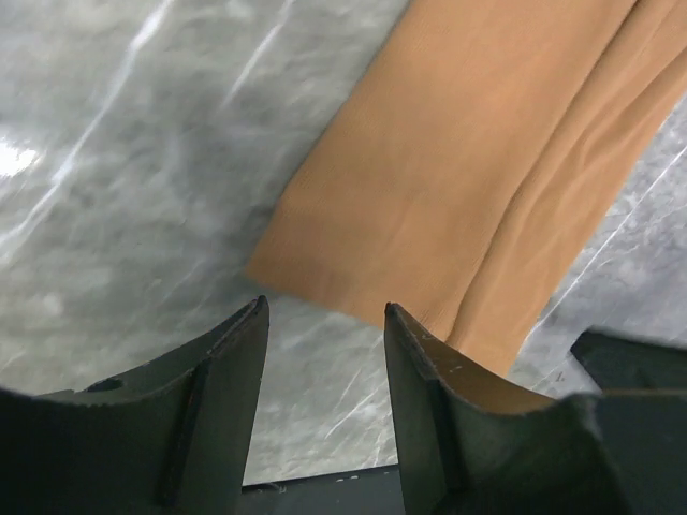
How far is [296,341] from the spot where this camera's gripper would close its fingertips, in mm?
60

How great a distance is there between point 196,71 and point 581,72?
177 millimetres

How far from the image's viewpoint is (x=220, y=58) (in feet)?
0.452

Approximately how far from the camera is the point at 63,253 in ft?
0.462

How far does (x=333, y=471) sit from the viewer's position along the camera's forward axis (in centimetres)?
25.8

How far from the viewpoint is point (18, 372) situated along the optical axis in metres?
0.150

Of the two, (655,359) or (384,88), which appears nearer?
(384,88)

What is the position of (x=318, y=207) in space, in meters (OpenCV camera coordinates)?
(-0.010, -0.022, 0.177)

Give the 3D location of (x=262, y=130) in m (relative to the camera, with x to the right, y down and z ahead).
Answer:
(-0.029, -0.048, 0.154)

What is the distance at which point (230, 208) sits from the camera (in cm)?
16.1

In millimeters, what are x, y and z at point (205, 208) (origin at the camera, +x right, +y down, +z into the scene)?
(-51, -19, 156)

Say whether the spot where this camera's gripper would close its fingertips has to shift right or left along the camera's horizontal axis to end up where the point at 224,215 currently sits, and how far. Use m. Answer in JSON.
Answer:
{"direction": "left", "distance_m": 0.039}

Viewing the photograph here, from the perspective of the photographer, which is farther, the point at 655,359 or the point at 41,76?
the point at 655,359

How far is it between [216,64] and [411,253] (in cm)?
12.2

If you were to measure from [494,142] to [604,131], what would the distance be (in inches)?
2.98

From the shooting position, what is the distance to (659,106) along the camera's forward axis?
0.782 ft

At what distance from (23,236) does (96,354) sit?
0.171 ft

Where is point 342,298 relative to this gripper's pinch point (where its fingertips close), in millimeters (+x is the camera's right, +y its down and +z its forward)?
(6, 1, 55)

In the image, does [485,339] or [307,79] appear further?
[485,339]

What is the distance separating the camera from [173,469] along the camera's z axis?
0.229 ft

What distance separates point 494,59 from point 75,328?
205 mm

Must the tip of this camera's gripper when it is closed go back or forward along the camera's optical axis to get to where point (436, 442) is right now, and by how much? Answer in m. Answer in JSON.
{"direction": "back", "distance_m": 0.079}

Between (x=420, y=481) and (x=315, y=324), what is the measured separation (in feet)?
0.404

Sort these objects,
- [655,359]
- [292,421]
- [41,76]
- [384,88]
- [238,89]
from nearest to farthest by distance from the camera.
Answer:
[41,76]
[238,89]
[384,88]
[292,421]
[655,359]

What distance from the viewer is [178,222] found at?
15.4 cm

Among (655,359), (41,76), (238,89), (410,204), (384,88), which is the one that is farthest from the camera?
(655,359)

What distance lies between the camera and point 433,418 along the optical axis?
0.073 metres
